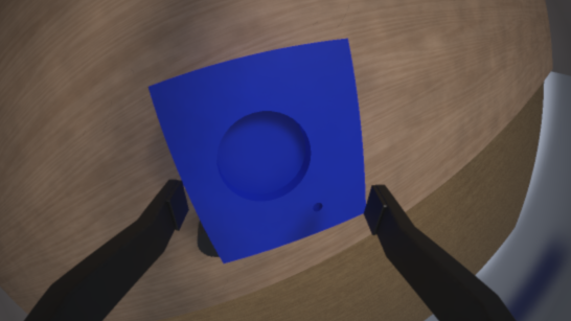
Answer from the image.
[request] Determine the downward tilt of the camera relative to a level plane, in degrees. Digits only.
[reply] 64
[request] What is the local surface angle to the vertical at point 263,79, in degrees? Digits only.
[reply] 90
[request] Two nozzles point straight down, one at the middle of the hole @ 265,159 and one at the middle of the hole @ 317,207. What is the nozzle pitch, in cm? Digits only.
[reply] 5
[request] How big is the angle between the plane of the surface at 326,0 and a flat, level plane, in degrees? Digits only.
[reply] 0
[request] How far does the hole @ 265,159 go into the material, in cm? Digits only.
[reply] 1
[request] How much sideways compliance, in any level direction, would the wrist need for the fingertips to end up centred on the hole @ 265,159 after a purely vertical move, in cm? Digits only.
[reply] 1
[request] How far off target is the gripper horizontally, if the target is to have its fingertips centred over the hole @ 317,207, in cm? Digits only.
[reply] 4
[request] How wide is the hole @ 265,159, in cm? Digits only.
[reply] 5
